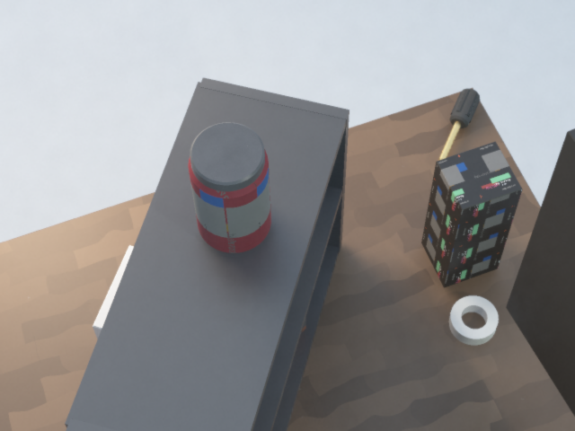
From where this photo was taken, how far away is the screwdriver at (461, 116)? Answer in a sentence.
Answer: Along the camera's viewing axis, the screwdriver at (461, 116) is 1.56 m out.
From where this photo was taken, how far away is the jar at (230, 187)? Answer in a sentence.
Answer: Along the camera's viewing axis, the jar at (230, 187) is 1.04 m out.
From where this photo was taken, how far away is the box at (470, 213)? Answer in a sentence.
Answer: Along the camera's viewing axis, the box at (470, 213) is 1.31 m out.
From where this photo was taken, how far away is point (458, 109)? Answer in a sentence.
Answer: Along the camera's viewing axis, point (458, 109) is 1.57 m out.
